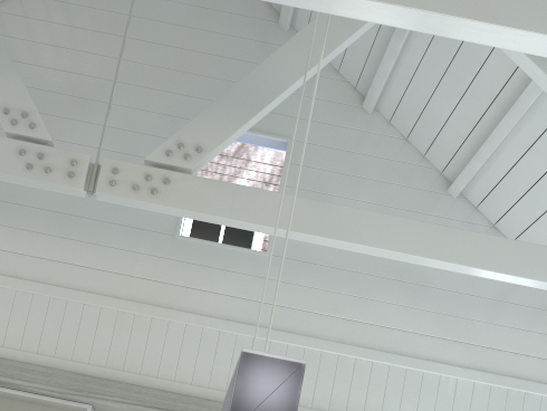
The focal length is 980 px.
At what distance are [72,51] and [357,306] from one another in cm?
312

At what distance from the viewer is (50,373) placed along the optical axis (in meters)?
7.34

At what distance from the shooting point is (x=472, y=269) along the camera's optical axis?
18.5 ft

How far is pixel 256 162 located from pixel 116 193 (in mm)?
6430

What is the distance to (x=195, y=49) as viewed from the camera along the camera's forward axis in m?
8.45

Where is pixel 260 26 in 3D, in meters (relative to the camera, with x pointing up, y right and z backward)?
(1.45, -0.12, -8.58)

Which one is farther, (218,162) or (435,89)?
(218,162)

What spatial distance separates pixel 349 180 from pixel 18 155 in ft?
11.0

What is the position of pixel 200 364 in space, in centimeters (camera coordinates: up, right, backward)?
(-122, -56, -757)

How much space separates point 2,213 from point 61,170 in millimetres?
2470

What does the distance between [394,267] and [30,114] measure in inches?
136

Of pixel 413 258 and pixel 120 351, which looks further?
pixel 120 351

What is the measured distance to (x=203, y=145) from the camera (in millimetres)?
5692

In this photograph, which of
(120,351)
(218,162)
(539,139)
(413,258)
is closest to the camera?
(413,258)

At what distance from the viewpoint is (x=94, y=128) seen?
8.14 m

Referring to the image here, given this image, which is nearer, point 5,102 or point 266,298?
point 5,102

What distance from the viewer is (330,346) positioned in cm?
771

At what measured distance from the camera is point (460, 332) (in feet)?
25.8

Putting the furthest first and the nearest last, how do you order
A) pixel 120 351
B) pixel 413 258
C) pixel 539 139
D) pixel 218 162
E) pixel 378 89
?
pixel 218 162 → pixel 378 89 → pixel 120 351 → pixel 539 139 → pixel 413 258

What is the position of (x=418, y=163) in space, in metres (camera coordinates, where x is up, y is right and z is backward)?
(0.32, 1.16, -8.31)

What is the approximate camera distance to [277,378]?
295 cm

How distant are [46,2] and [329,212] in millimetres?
3960

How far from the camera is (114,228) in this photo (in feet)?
25.8
